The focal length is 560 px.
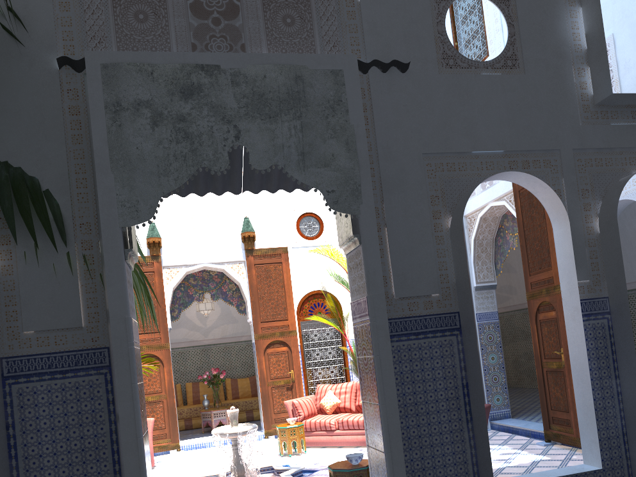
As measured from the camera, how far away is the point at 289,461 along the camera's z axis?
5.38 metres

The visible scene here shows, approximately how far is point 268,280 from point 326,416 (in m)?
2.10

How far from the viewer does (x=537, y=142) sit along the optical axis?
133 inches

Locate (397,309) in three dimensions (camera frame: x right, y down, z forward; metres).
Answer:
(0.42, 0.38, 2.97)

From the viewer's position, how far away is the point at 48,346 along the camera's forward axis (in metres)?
2.56

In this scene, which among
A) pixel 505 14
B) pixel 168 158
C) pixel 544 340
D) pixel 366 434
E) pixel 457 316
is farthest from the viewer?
pixel 544 340

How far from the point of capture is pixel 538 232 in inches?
194

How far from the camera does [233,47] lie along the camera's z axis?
3.09m

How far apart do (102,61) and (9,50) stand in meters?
0.56

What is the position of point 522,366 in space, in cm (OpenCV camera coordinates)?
(345, 215, 926)

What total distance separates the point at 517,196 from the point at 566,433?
215cm

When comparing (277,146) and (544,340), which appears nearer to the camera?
(277,146)

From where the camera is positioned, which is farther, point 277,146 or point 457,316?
point 457,316

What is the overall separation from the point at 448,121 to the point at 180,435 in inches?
249

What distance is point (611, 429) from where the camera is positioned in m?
3.10

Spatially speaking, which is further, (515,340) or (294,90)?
(515,340)

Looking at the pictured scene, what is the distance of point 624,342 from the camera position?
10.3 feet

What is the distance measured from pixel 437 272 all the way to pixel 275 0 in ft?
5.50

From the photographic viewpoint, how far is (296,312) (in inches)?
296

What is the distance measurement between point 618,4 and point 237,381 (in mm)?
7244

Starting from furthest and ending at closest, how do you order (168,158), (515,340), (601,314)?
1. (515,340)
2. (601,314)
3. (168,158)

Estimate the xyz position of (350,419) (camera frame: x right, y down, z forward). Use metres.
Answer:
(0.35, 1.94, 5.83)

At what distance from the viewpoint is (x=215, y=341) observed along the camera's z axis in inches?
372
